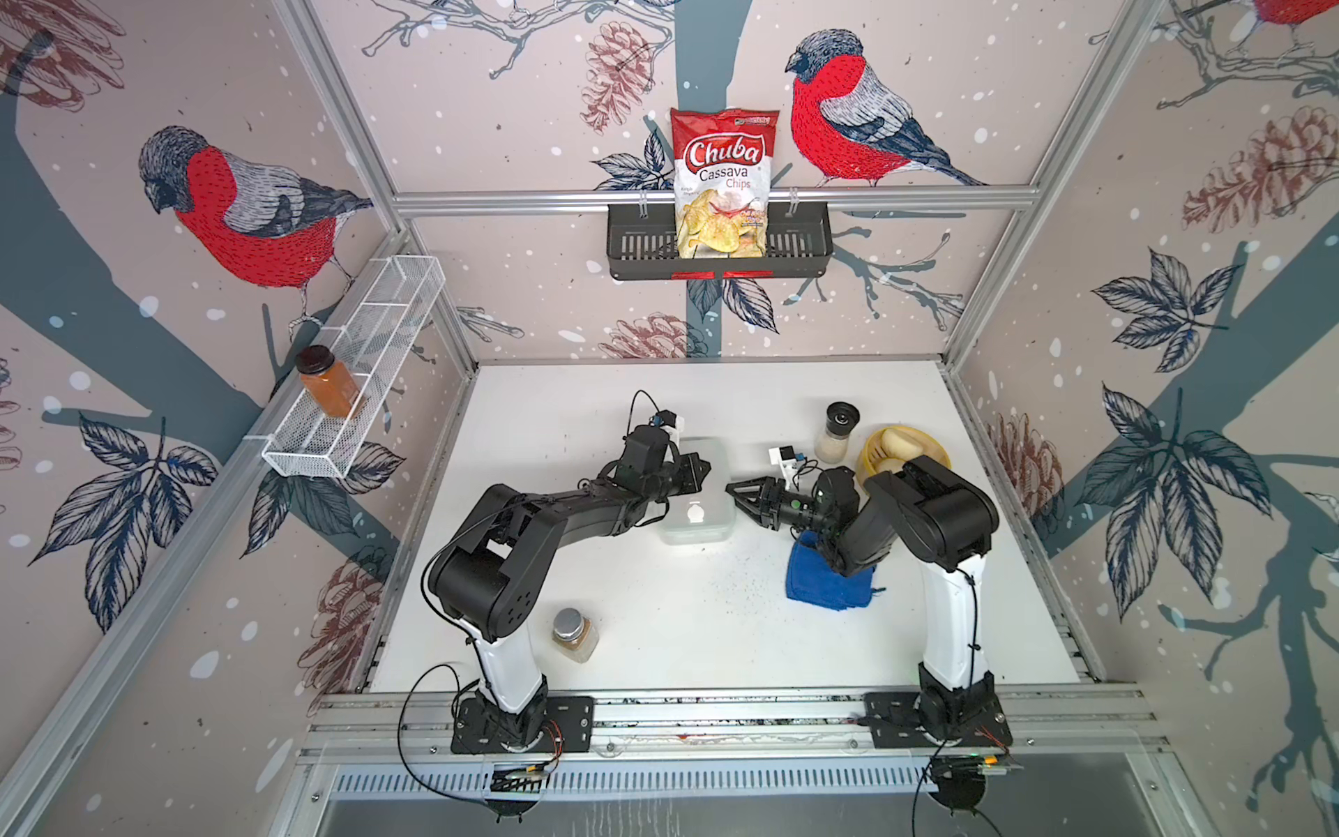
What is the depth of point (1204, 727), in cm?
68.0
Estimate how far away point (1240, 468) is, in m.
0.631
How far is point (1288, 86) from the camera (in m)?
0.569
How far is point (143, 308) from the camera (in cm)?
54.2
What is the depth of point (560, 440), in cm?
107.8
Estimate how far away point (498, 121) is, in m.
0.867
